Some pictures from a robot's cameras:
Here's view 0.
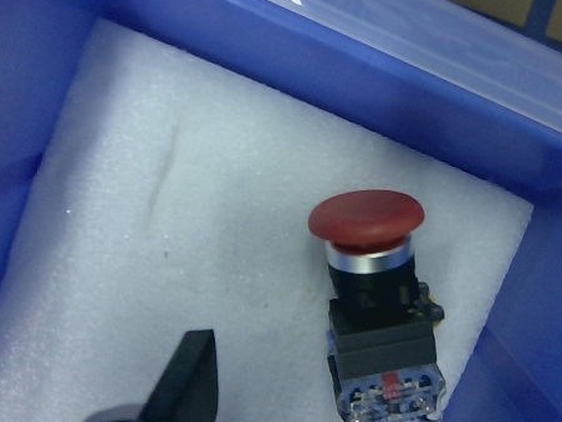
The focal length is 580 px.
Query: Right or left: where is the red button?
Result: right
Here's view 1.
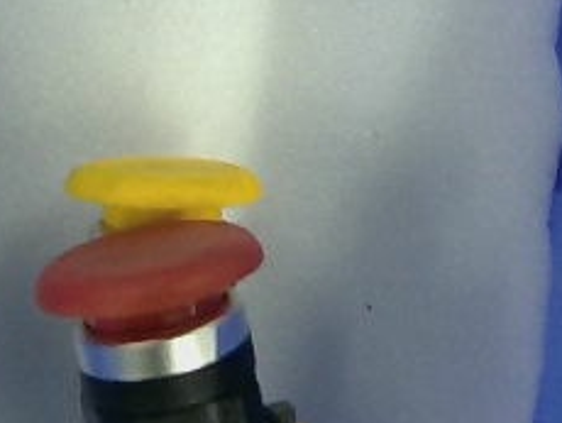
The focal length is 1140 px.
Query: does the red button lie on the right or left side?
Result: left
